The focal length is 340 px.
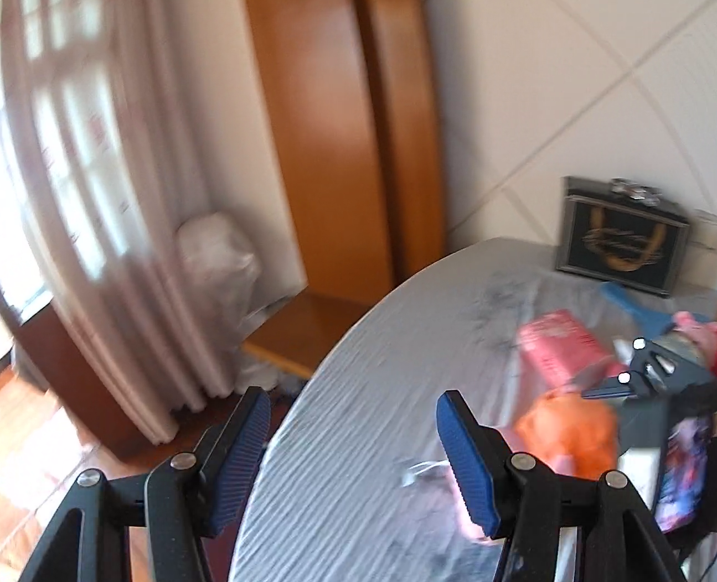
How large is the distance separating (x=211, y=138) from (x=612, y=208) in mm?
1283

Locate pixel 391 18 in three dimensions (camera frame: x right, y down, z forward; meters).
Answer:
(0.069, -0.545, 0.516)

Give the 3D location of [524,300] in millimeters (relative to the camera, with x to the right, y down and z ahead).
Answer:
(308, 15, 580)

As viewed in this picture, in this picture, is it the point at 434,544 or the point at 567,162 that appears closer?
the point at 434,544

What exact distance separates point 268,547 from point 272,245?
1.086 m

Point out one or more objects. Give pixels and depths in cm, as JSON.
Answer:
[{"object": "box", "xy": [556, 346], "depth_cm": 40.7}, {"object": "framed case", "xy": [623, 235], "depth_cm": 49.5}, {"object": "table", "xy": [351, 487], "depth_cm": 34.5}]

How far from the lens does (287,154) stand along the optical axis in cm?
79.8

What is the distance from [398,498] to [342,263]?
2.162 ft

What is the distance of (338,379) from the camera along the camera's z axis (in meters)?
0.492

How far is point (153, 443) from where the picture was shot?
122.8cm

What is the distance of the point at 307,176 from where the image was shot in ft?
2.642

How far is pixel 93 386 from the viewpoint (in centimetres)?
96.6

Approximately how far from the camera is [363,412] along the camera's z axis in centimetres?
43.6

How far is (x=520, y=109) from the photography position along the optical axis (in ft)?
1.935

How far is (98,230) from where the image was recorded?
90.2 cm

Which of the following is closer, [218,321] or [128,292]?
[128,292]

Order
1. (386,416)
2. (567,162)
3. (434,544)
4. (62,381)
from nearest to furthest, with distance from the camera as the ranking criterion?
(434,544) < (386,416) < (567,162) < (62,381)

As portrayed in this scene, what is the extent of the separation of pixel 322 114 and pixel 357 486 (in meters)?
0.708
